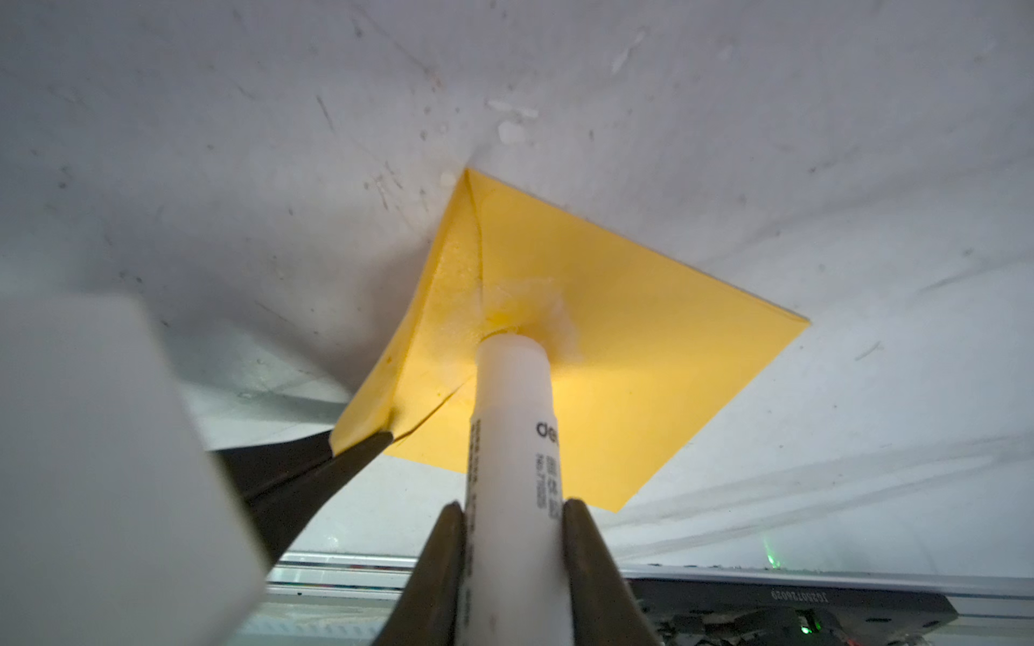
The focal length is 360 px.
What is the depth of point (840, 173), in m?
0.09
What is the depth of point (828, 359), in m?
0.12
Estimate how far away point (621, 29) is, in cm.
7.2
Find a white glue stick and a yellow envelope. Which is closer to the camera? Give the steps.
White glue stick: at (515, 590), depth ≈ 7.0 cm
Yellow envelope: at (655, 339), depth ≈ 11.5 cm
Compare the depths: 7.0 < 11.5
Closer: white glue stick
